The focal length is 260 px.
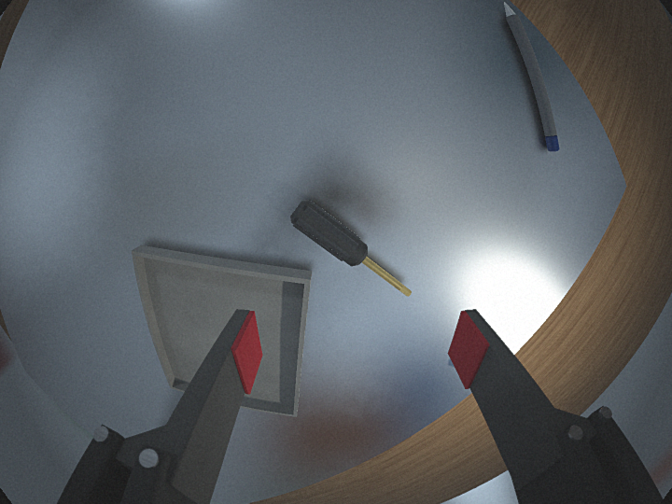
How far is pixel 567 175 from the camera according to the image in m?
0.16

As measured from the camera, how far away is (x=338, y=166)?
0.16 meters

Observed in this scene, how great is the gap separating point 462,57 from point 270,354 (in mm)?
290

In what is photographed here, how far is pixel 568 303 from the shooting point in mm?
1072

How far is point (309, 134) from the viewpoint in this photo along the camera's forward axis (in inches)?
6.03

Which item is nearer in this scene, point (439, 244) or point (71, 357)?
point (439, 244)

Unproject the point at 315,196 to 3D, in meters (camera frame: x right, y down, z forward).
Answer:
(-0.013, -0.037, 0.168)

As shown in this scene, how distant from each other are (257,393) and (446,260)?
0.756 ft

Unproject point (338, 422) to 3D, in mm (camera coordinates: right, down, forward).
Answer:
(3, 207, 263)

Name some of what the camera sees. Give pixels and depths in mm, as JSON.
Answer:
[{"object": "marker", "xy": [534, 78], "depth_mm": 124}, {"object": "tray", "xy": [207, 306], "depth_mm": 196}, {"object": "screwdriver", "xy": [337, 239], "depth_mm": 160}]

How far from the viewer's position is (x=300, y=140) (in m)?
0.15

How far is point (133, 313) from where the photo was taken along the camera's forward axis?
0.20 metres

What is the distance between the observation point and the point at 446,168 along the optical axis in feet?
0.53

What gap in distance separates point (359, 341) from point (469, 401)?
167.6 cm

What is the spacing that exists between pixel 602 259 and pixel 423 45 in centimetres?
182.4

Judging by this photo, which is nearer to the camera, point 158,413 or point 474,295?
point 474,295

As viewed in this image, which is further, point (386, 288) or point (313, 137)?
point (386, 288)

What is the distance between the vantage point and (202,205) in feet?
0.55
